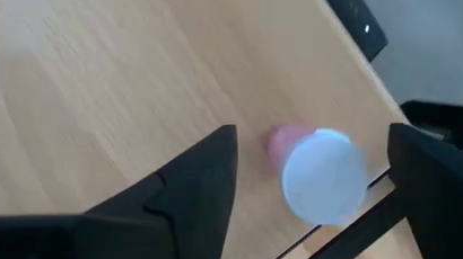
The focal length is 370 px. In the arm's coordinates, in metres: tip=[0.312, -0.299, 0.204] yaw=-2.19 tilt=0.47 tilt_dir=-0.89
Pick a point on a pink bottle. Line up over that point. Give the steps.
Pink bottle: at (313, 168)
Spot straight below the gripper: (319, 138)
Error right in the picture ≈ -0.002 m
Error up in the picture ≈ -0.008 m
Picture right, in the arm's axes = (cos(yaw), sin(yaw)) = (cos(-2.19), sin(-2.19)) = (-0.580, -0.814)
Picture up, in the arm's axes = (-sin(yaw), cos(yaw)) = (0.814, -0.580)
Move = error right · picture right + error up · picture up = -0.002 · (-0.580, -0.814) + (-0.008) · (0.814, -0.580) = (-0.005, 0.006) m
Goal = tip + move = (0.312, -0.299) + (-0.005, 0.006) = (0.307, -0.293) m
Length of the move = √((-0.005)² + 0.006²) = 0.008 m
Already lined up (within 0.02 m)? 0.008 < 0.02, so yes
